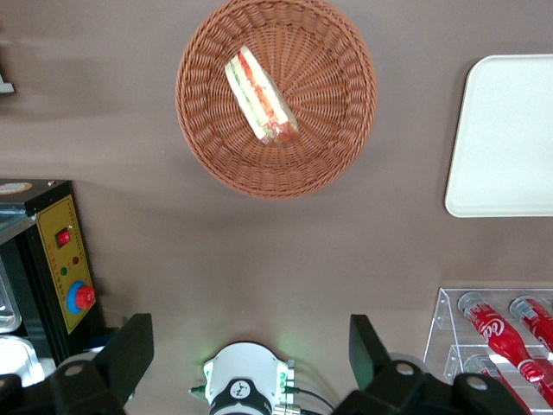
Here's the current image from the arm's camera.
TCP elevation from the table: 436 millimetres
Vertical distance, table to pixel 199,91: 27 millimetres
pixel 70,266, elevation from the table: 68 millimetres
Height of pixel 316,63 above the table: 16 millimetres
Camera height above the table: 567 millimetres
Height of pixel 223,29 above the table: 38 millimetres
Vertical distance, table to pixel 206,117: 18 millimetres
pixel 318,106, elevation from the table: 16 millimetres
